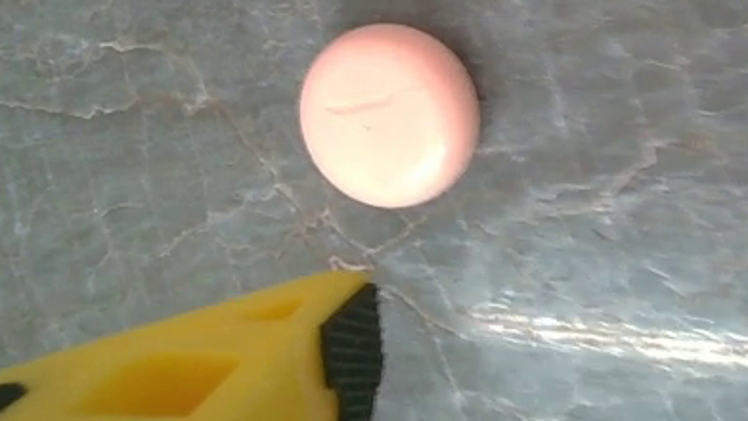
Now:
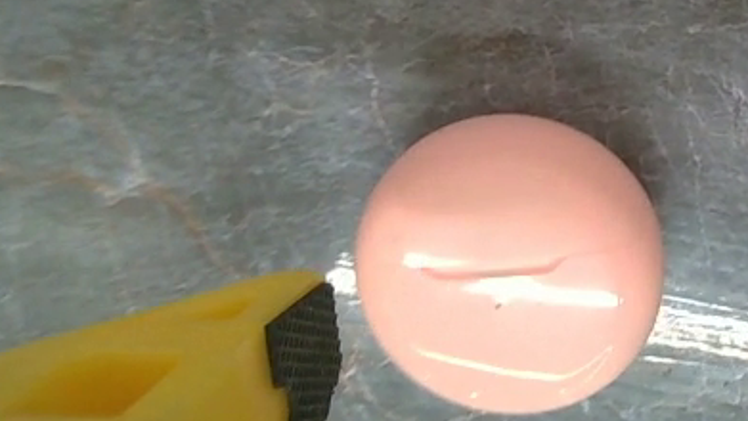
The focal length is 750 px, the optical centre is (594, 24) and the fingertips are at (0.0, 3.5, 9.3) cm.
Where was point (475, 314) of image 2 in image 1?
[358, 136]
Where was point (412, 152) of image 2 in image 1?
[328, 48]
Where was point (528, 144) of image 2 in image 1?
[384, 34]
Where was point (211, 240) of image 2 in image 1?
[243, 131]
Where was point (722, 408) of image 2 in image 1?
[547, 220]
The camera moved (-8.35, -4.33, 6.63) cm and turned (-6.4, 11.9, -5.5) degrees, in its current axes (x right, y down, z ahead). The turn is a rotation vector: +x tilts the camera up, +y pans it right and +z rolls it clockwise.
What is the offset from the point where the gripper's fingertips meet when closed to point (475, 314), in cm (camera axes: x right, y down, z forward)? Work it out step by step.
Same point in image 1: (358, 136)
Lens distortion: small
Without the rotation = (358, 136) rotated by (6.4, -11.9, 5.5) degrees = (169, 25)
Parallax in x = 169 - 475 = -306 px
Pixels from centre = 169 - 594 = -425 px
Depth = (focal length * move right - pixels from centre * move ahead) / parallax = (750 * (-8.35) - (-425) * 6.63) / (-306) = (-6262.5 - (-2817.75)) / (-306) = -3444.75 / (-306) = 11.3 cm
Right of the camera = (x - centre x) * depth / focal length = (475 - 594) * 11.3 / 750 = -1.8 cm
Down from the camera = (y - centre y) * depth / focal length = (314 - 24) * 11.3 / 750 = 4.4 cm
From the fingertips = (right, down, depth) - fingertips = (-1.8, 4.4, 11.3) - (0.0, 3.5, 9.3) = (-1.8, 0.9, 2.0) cm
Is that point where the fingertips would close? maybe
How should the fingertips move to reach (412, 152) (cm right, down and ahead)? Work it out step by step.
Same point in image 1: (328, 48)
Lens distortion: small
Without the rotation = (328, 48) rotated by (6.4, -11.9, 5.5) degrees = (137, -75)
Parallax in x = 137 - 412 = -275 px
Pixels from centre = 137 - 594 = -457 px
Depth = (focal length * move right - pixels from centre * move ahead) / parallax = (750 * (-8.35) - (-457) * 6.63) / (-275) = (-6262.5 - (-3029.91)) / (-275) = -3232.59 / (-275) = 11.8 cm
Right of the camera = (x - centre x) * depth / focal length = (412 - 594) * 11.8 / 750 = -2.9 cm
Down from the camera = (y - centre y) * depth / focal length = (152 - 24) * 11.8 / 750 = 2.0 cm
From the fingertips = (right, down, depth) - fingertips = (-2.9, 2.0, 11.8) - (0.0, 3.5, 9.3) = (-2.9, -1.5, 2.5) cm
Is that point where the fingertips would close? no
